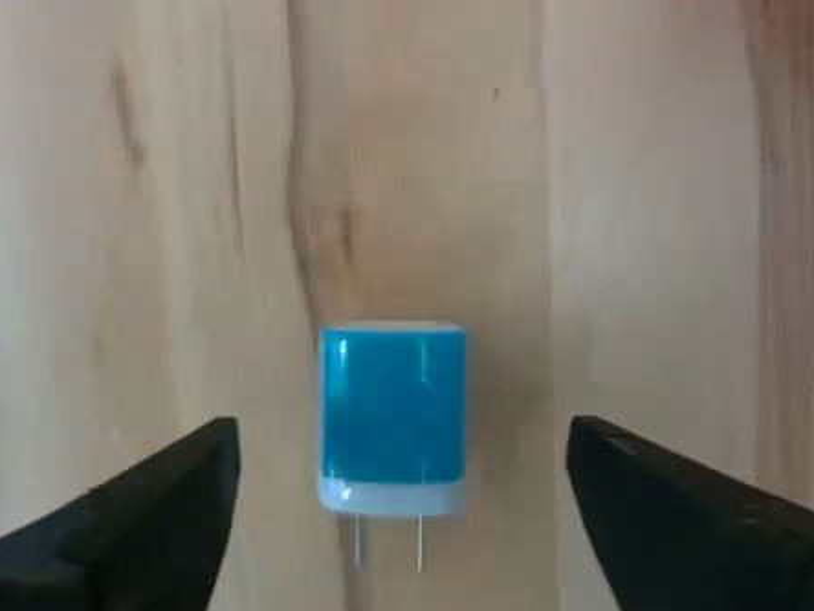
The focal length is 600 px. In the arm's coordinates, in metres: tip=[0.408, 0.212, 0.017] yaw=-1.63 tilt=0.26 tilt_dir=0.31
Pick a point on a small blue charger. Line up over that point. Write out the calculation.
Small blue charger: pixel (391, 417)
Where the gripper would land: (408, 439)
Offset right in the picture ≈ -0.003 m
Offset up in the picture ≈ 0.006 m
Picture right, in the arm's axes = (cos(yaw), sin(yaw)) = (cos(-1.63), sin(-1.63)) = (-0.059, -0.998)
Picture up, in the arm's axes = (-sin(yaw), cos(yaw)) = (0.998, -0.059)
Move = offset right * picture right + offset up * picture up = -0.003 * (-0.059, -0.998) + 0.006 * (0.998, -0.059) = (0.006, 0.003) m
Target = tip + move = (0.408, 0.212) + (0.006, 0.003) = (0.414, 0.215) m
Distance to move = sqrt(0.006^2 + 0.003^2) = 0.007 m
Already lined up (within 0.02 m)? 0.007 < 0.02, so yes
